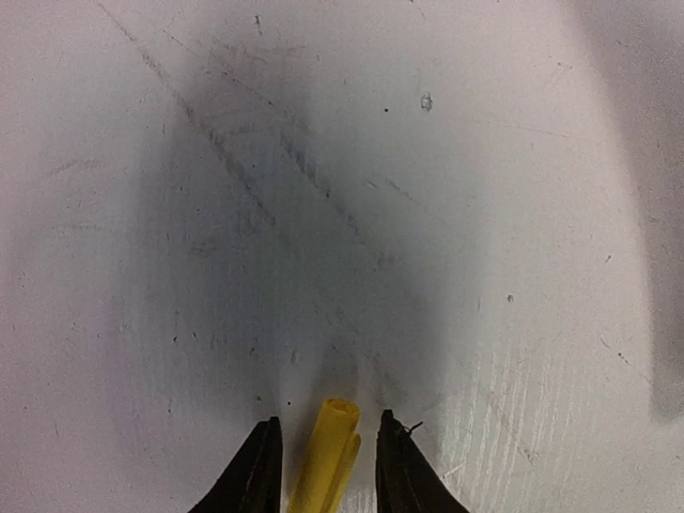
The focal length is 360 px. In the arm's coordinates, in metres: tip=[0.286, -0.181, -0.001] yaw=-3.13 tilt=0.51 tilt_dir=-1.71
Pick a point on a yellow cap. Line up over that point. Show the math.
Yellow cap: pixel (333, 444)
Going straight down, the gripper lands at: (334, 434)
Offset right in the picture ≈ 0.000 m
Offset up in the picture ≈ -0.003 m
Picture right, in the arm's axes = (cos(yaw), sin(yaw)) = (cos(-3.13), sin(-3.13)) = (-1.000, -0.012)
Picture up, in the arm's axes = (-sin(yaw), cos(yaw)) = (0.012, -1.000)
Move = offset right × picture right + offset up × picture up = 0.000 × (-1.000, -0.012) + (-0.003) × (0.012, -1.000) = (0.000, 0.003) m
Goal = tip + move = (0.286, -0.181) + (0.000, 0.003) = (0.286, -0.178) m
Distance to move = √(0.000² + 0.003²) = 0.003 m
Lined up before moving (within 0.02 m)? 0.003 < 0.02, so yes
